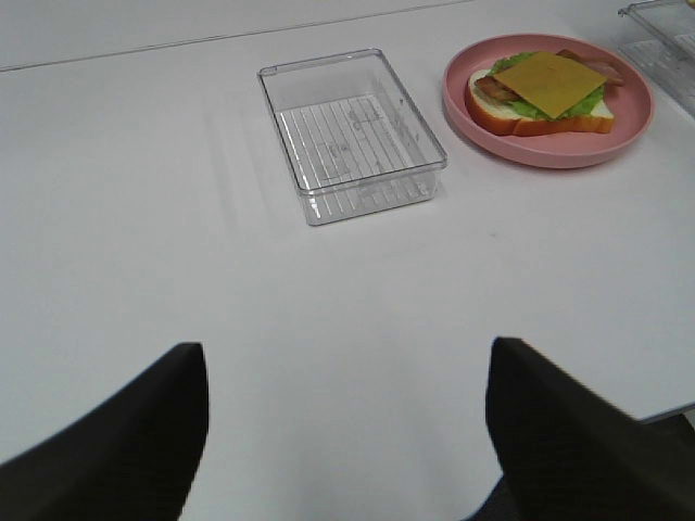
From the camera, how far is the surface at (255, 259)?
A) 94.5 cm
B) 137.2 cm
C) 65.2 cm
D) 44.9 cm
D

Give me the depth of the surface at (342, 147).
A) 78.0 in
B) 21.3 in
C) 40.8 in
B

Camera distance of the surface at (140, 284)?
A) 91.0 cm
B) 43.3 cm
B

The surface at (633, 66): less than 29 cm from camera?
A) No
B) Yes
A

